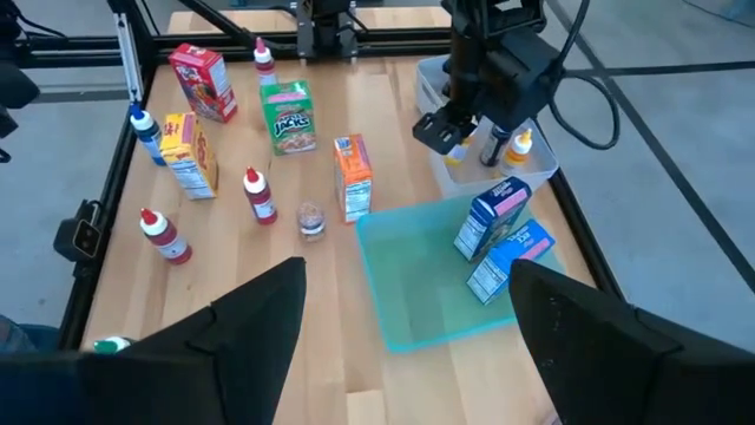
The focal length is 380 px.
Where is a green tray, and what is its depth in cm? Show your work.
Location: (431, 311)
Opposite edges: (416, 206), (452, 339)
Span in pixels = sqrt((452 - 416)^2 + (339 - 206)^2) = 138 px
True span: about 18.8 cm
Distance = focal length * true span / span in pixels = 380 * 18.8 / 138 = 51.8 cm
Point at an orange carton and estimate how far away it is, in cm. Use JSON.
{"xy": [352, 161], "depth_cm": 51.1}
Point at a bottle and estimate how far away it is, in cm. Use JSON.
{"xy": [161, 231], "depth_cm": 48.3}
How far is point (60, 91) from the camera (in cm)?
189.7
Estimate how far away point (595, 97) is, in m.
2.089
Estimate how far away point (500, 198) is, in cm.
48.3
